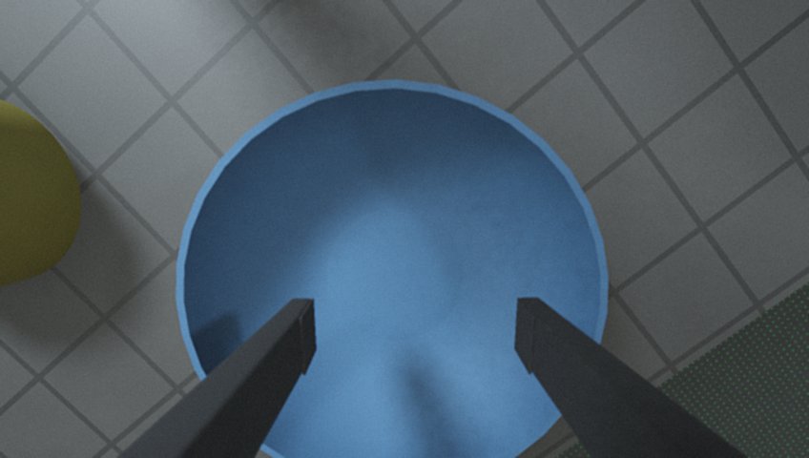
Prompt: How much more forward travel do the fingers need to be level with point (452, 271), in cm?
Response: 5.0

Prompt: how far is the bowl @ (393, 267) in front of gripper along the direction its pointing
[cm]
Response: 5.0

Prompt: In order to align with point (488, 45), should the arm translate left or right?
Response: right

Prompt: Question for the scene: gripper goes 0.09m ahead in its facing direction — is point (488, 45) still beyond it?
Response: no

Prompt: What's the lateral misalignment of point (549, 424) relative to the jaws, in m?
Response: 0.058 right

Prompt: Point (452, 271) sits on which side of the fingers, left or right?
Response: right

